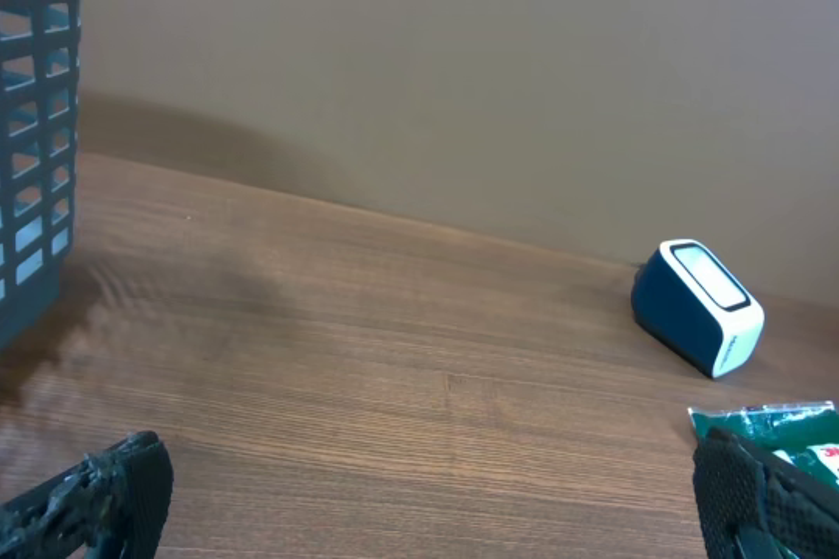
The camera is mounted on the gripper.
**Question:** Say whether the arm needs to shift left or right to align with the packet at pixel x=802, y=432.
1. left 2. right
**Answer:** 2.

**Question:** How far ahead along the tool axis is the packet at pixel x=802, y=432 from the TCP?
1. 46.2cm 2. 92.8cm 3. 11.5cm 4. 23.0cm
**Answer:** 4.

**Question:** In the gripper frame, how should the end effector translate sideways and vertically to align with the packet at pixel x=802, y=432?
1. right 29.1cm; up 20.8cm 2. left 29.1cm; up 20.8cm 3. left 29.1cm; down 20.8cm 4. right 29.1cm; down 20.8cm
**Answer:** 4.

